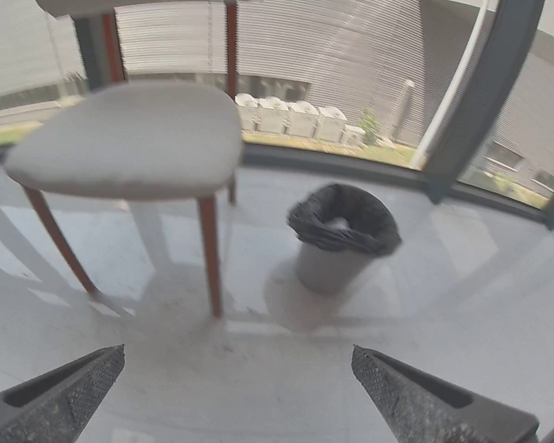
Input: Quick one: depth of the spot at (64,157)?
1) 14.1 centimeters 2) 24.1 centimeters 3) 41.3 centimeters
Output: 2)
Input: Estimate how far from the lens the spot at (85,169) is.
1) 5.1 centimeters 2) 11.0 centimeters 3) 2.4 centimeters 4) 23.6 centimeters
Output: 4)
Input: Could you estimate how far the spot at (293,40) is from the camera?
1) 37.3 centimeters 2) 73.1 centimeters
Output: 2)
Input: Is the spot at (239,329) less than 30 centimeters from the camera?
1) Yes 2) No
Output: 2)
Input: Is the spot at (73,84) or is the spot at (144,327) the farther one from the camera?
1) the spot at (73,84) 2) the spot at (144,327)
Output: 1)
